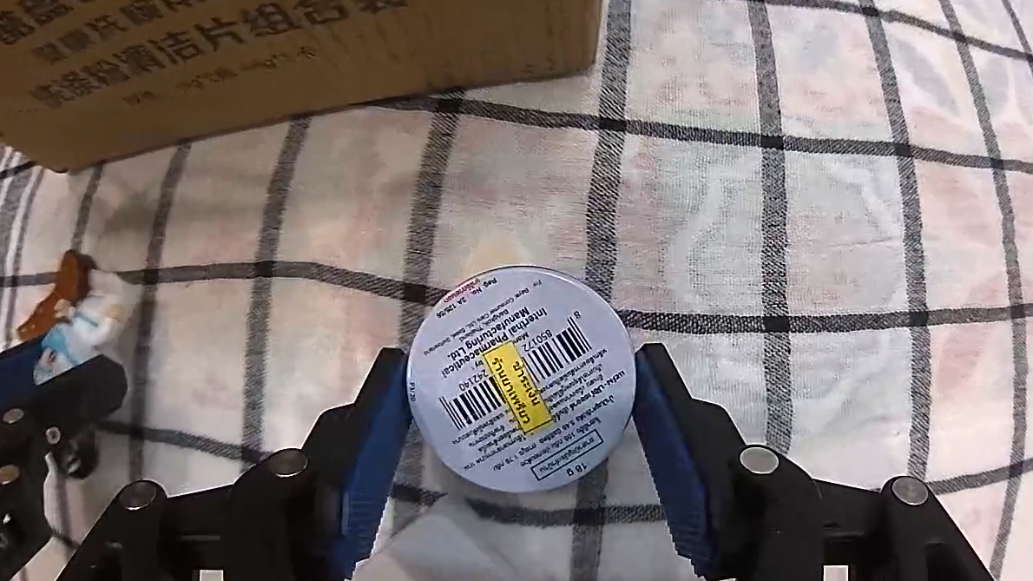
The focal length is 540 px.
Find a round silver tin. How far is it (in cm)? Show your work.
Location: (523, 384)
Opposite edges: (407, 379), (634, 379)
Apparent size = 634 - 407 = 227 px
True size ~ 4.7 cm
Distance from the camera = focal length * true size / apparent size = 540 * 4.7 / 227 = 11.2 cm
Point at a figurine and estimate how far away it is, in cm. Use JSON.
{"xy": [91, 319], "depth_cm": 13.0}
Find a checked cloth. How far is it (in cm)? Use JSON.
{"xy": [859, 145], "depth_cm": 15.2}
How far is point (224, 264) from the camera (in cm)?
15.9
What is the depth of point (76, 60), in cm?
10.8
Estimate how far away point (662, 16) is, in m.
0.170
